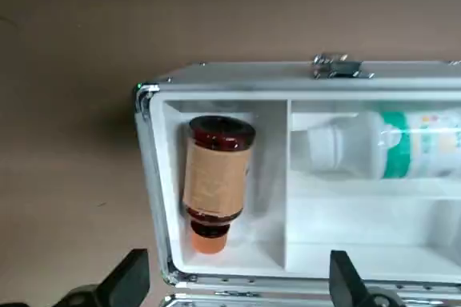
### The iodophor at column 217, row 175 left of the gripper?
Yep.

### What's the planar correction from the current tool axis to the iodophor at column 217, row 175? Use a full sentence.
To center the iodophor at column 217, row 175 on the tool axis, the gripper moves 0.02 m left and 0.03 m up.

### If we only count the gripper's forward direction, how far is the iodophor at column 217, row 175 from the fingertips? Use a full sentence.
The approach depth from the fingertips to the iodophor at column 217, row 175 is about 0.05 m.

